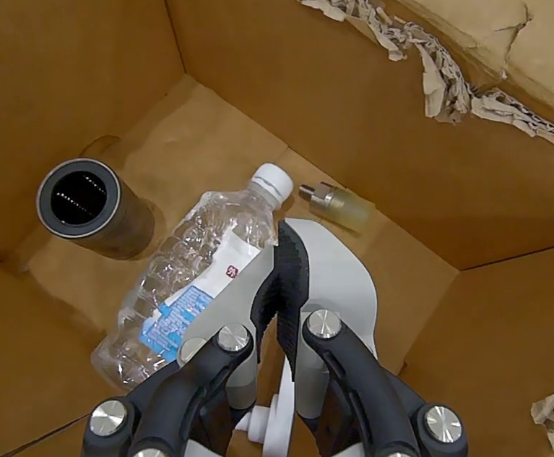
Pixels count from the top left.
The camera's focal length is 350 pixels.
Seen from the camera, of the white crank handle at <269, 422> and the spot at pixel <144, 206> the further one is the spot at pixel <144, 206>.
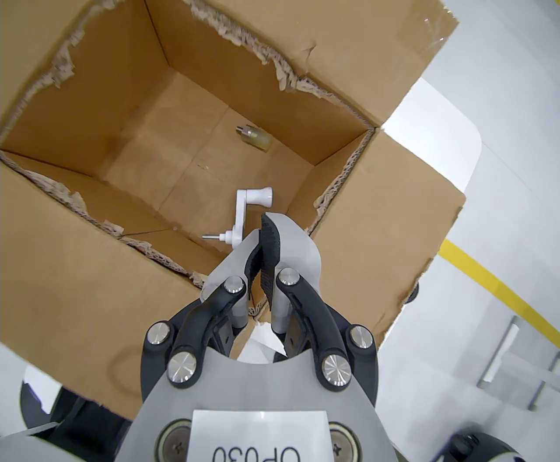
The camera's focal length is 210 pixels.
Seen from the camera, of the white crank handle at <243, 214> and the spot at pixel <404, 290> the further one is the white crank handle at <243, 214>.
